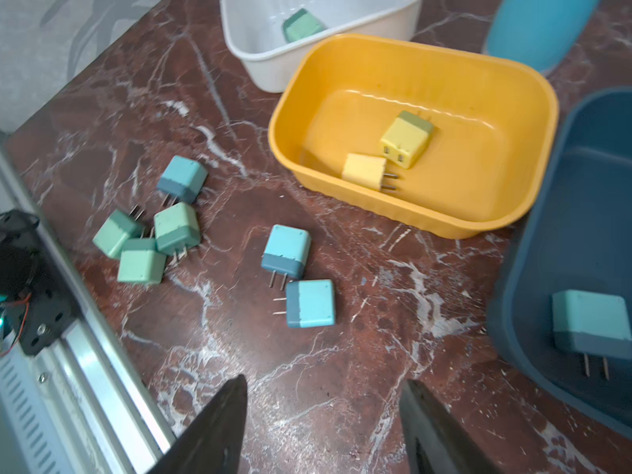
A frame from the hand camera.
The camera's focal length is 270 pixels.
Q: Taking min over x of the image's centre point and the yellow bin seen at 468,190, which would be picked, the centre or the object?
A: the centre
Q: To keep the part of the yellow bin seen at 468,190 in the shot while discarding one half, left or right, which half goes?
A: left
